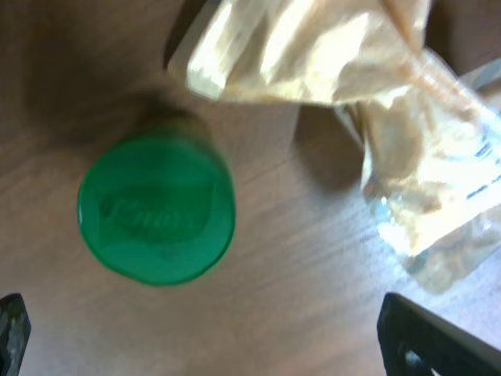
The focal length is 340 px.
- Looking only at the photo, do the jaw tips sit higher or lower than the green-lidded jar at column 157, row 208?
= lower
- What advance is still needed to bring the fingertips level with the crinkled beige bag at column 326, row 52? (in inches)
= 3.9
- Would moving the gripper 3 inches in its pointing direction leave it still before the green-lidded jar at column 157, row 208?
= no
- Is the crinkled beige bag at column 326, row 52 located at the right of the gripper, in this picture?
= yes
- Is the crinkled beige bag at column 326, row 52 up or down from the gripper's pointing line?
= up
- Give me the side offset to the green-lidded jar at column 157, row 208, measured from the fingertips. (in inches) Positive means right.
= -0.8
